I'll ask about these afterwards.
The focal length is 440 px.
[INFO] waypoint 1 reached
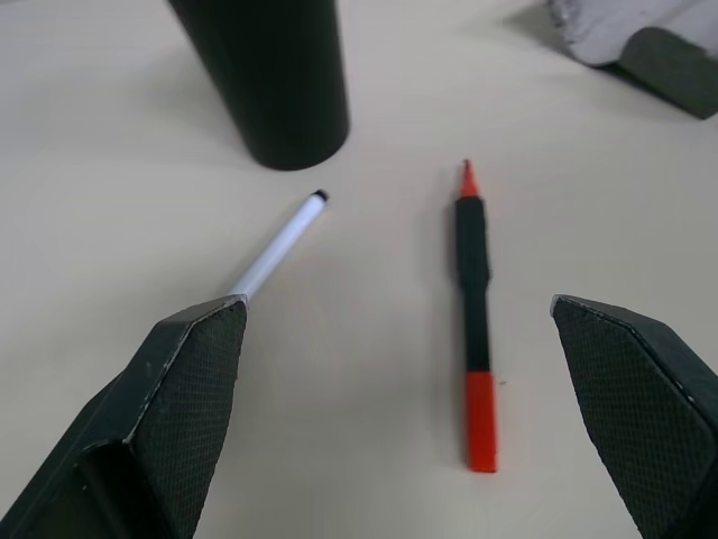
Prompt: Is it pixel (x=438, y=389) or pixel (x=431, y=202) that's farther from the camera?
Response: pixel (x=431, y=202)

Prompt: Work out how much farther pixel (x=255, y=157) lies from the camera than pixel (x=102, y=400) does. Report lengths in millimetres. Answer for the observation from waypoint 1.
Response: 185

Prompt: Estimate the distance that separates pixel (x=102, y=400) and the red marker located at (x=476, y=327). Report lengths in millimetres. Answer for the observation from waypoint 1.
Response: 136

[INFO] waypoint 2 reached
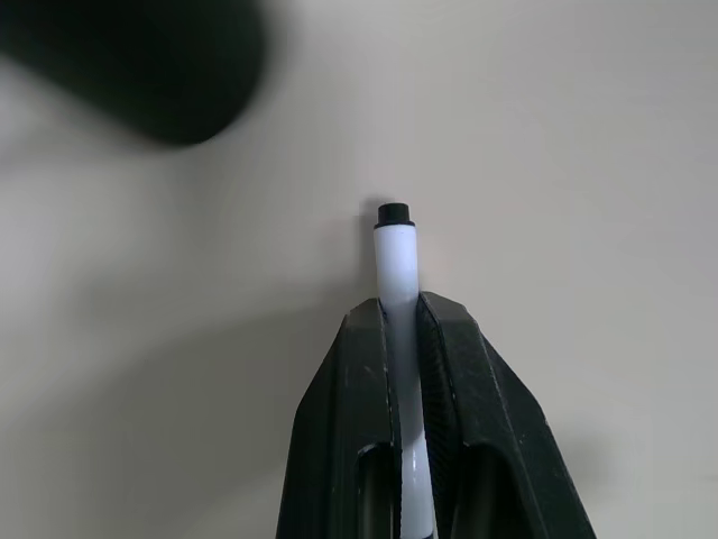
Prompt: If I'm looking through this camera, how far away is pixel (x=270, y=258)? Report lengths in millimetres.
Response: 113

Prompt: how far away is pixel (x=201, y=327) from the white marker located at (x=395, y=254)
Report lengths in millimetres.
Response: 54

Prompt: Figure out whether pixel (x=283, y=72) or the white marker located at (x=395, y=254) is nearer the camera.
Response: white marker located at (x=395, y=254)

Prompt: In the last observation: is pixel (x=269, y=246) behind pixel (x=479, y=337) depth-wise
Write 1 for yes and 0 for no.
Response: 1

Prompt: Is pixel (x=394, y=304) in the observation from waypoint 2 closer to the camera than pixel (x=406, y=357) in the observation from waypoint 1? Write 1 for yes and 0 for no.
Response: 1

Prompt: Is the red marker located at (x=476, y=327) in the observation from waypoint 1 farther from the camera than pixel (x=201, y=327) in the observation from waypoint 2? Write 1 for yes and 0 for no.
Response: 1

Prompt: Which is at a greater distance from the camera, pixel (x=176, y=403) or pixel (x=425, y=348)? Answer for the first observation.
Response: pixel (x=425, y=348)

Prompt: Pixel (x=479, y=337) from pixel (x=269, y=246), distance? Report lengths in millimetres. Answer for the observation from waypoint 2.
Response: 61

